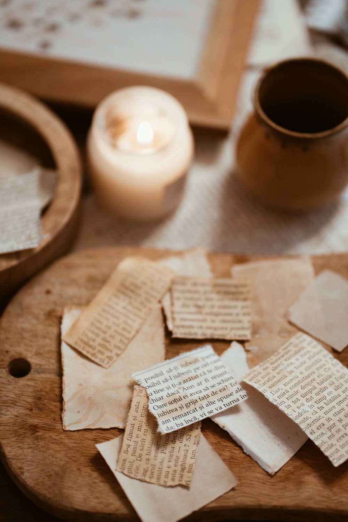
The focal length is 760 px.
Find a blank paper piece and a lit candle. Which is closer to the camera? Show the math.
Blank paper piece: at (259, 420), depth ≈ 39.8 cm
Lit candle: at (139, 152), depth ≈ 47.0 cm
Depths: 39.8 < 47.0
Closer: blank paper piece
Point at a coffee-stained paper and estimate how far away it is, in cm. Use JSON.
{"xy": [104, 384], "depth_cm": 40.9}
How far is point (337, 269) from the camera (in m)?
0.45
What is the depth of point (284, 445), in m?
0.39
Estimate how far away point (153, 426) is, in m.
0.39
